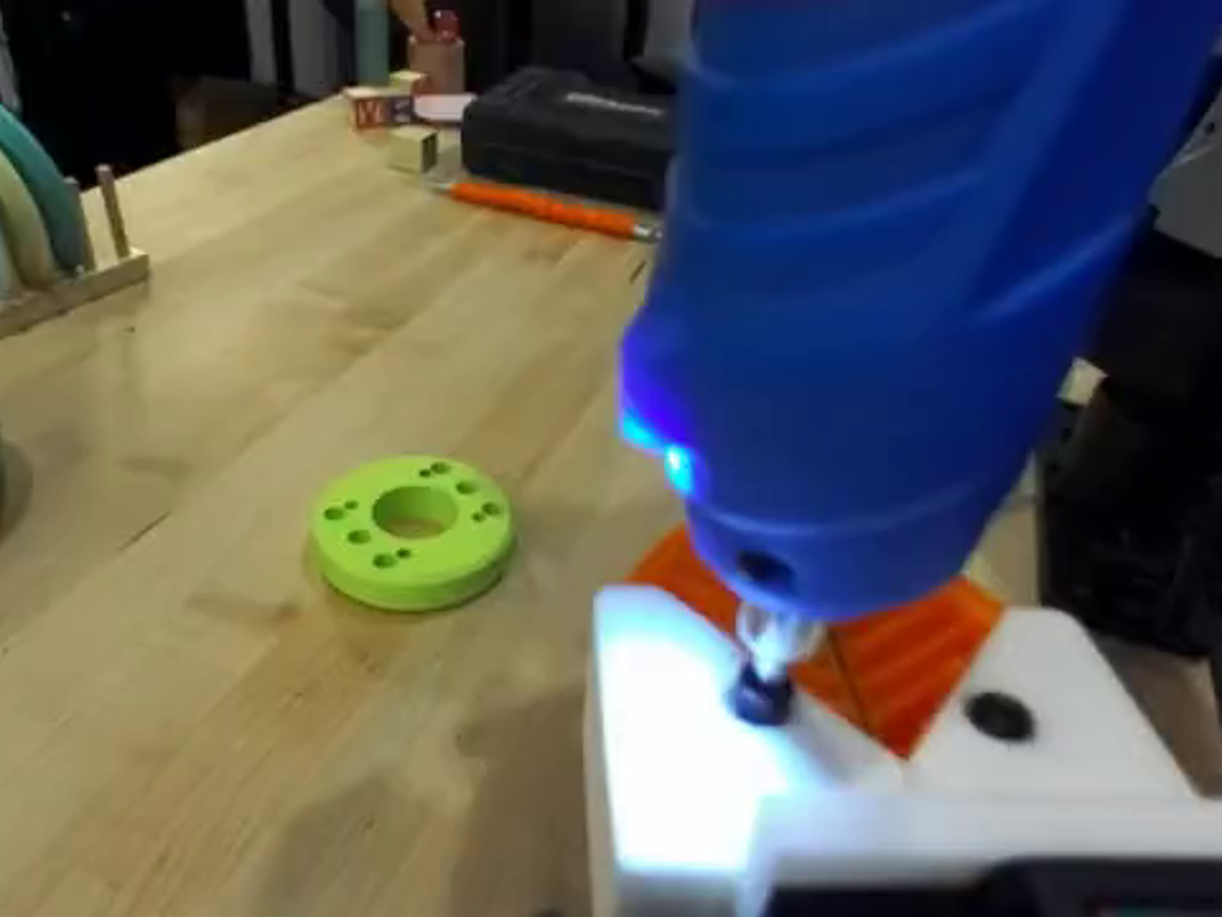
- Ignore everything else; how wide is the green disc at pixel (413, 513) in centimetres?
= 8.6
- Work out how far the green disc at pixel (413, 513) is from the camera's viewpoint. Use centimetres.
= 42.6
